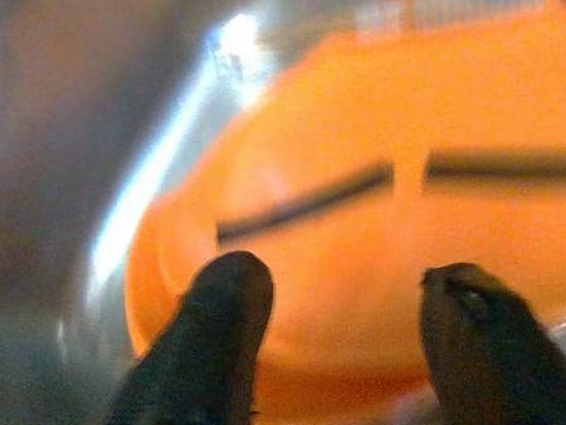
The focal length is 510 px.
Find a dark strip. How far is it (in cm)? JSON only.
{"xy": [377, 176], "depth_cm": 24.6}
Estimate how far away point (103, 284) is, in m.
0.318
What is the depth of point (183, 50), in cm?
34.0
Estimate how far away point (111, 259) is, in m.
0.324
